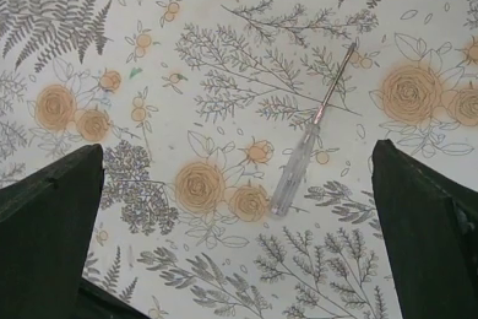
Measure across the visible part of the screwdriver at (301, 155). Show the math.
True size ~ 13.6 cm
Endpoints: (276, 215), (350, 44)
Size in the image = sqrt((350 - 276)**2 + (215 - 44)**2) = 186 px
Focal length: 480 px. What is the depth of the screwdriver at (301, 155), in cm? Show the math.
Depth = focal length * true size / size in the image = 480 * 13.6 / 186 = 35.1 cm
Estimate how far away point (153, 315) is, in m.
0.369
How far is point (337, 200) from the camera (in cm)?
34.4
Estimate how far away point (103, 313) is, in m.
0.385
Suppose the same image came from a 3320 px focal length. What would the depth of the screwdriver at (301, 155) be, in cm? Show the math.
Depth = focal length * true size / size in the image = 3320 * 13.6 / 186 = 242.8 cm
